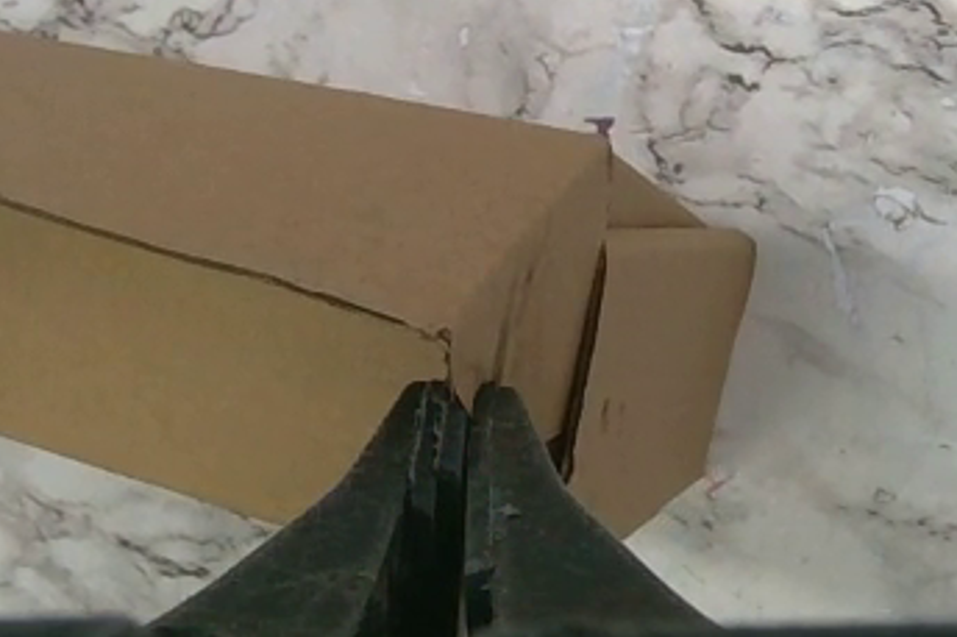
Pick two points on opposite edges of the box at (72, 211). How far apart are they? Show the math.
Actual size ≈ 6.8 cm
Edge pixels: (32, 443), (101, 51)
Apparent size = sqrt((101 - 32)^2 + (443 - 51)^2) = 398 px
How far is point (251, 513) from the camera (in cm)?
19.1
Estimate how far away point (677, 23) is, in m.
0.25
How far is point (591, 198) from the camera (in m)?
0.17
